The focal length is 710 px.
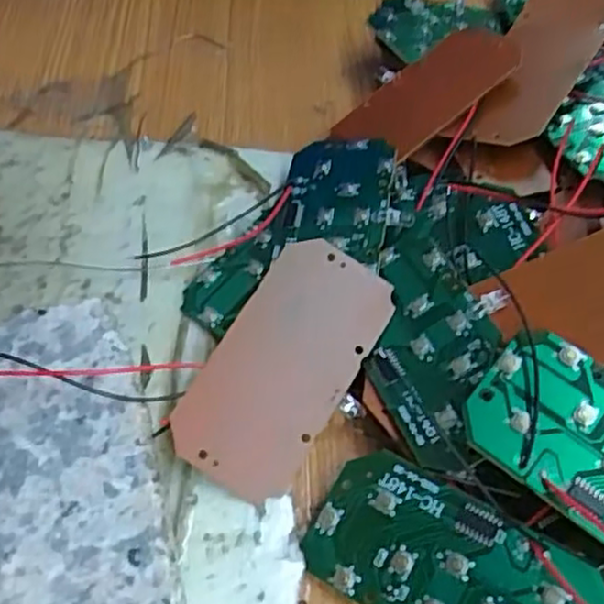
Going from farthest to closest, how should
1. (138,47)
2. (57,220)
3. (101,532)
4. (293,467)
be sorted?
(138,47)
(57,220)
(293,467)
(101,532)

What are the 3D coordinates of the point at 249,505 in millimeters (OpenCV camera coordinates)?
(-14, 56, 195)

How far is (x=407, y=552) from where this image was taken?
0.599 feet

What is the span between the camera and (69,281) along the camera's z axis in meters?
0.232

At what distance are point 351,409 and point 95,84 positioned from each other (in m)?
0.176

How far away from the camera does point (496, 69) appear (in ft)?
0.833

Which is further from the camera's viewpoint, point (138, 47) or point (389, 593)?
point (138, 47)

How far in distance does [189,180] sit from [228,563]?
13.7 centimetres

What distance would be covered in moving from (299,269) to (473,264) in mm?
54

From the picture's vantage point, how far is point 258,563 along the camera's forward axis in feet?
0.617

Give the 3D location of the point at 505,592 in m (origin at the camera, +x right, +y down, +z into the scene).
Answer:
(0.050, 0.071, 0.174)

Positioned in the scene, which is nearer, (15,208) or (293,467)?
(293,467)

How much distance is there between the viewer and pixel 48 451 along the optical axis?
185 mm

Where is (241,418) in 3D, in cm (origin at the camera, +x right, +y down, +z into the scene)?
(-1.7, 3.3, 20.0)

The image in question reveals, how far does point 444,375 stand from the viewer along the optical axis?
19.9 cm

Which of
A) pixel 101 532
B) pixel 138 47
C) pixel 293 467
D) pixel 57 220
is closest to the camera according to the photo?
pixel 101 532

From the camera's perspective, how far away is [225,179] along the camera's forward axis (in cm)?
26.4

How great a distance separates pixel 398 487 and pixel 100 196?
0.473 ft

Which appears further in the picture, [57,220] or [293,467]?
[57,220]

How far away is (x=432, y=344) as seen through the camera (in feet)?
0.669

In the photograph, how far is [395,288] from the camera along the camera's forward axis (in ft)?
0.714

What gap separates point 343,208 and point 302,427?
0.258ft

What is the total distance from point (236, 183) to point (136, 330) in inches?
2.78
